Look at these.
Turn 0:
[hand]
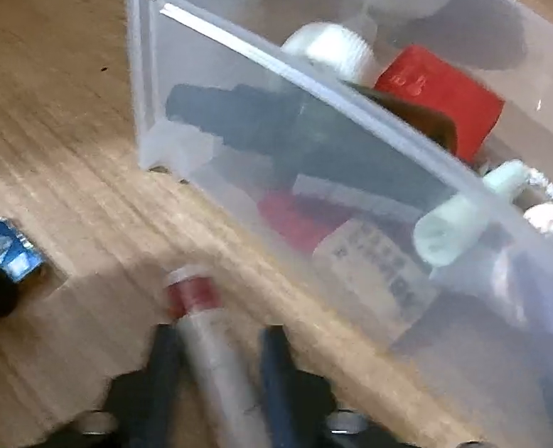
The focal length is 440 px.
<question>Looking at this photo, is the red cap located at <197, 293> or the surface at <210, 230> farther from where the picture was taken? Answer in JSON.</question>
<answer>{"value": "surface at <210, 230>"}</answer>
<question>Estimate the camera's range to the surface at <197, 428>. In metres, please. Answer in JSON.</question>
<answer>{"value_m": 0.114}</answer>
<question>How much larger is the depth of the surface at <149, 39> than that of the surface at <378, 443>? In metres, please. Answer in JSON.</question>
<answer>{"value_m": 0.038}</answer>
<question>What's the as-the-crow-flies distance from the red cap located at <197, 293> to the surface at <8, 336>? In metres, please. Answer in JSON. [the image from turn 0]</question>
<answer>{"value_m": 0.063}</answer>
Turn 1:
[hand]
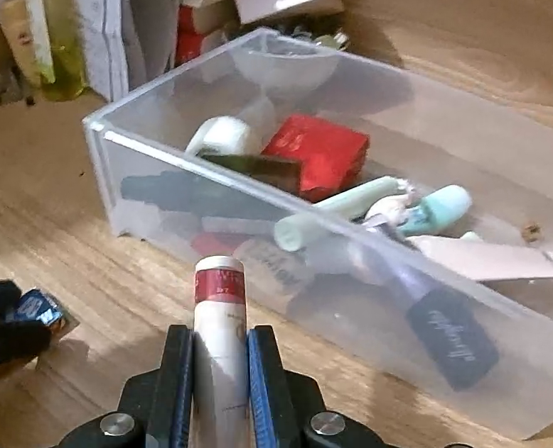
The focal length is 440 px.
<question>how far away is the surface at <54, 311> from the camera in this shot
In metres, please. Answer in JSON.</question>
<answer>{"value_m": 0.193}</answer>
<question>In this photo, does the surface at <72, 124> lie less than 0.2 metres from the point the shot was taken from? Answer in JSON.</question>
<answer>{"value": false}</answer>
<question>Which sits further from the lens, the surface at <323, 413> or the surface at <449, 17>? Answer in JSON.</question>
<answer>{"value": "surface at <449, 17>"}</answer>
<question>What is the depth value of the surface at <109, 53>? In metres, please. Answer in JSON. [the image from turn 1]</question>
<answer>{"value_m": 0.329}</answer>
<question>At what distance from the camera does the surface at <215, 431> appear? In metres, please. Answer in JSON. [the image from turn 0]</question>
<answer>{"value_m": 0.107}</answer>
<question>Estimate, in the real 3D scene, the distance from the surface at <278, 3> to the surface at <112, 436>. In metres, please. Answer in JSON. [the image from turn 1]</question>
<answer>{"value_m": 0.336}</answer>
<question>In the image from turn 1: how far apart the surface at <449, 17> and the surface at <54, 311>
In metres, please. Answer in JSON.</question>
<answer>{"value_m": 0.369}</answer>
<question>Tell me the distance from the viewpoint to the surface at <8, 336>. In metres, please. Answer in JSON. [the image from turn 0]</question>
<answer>{"value_m": 0.116}</answer>
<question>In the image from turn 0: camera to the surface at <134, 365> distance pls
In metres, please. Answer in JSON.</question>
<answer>{"value_m": 0.121}</answer>
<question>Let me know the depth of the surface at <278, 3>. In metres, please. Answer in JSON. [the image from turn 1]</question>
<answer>{"value_m": 0.324}</answer>
